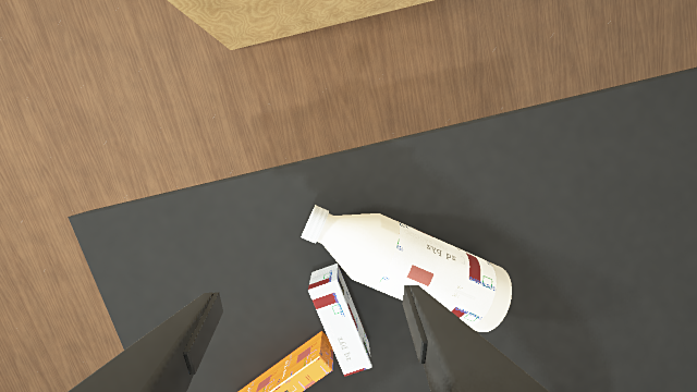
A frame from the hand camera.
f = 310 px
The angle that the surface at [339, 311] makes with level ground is 0°.
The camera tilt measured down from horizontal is 79°.
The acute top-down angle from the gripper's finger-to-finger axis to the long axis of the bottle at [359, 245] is 26°.
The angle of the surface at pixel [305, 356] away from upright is 0°.
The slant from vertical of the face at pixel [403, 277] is 85°.
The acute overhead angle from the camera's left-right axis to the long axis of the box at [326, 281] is 70°.
